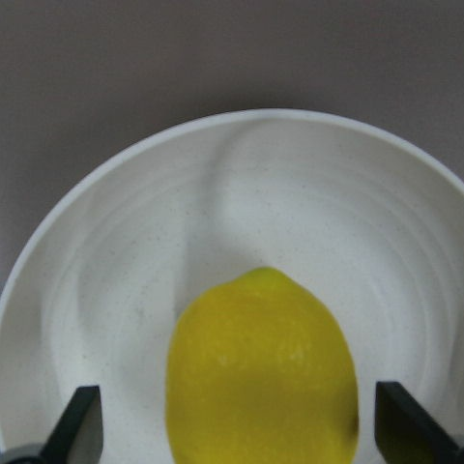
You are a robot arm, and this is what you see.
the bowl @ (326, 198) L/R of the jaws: right
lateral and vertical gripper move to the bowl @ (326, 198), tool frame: 35 millimeters right, 69 millimeters up
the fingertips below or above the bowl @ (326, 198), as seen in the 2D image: below
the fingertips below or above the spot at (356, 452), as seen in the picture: above
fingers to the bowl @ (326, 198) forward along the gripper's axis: 19 millimeters
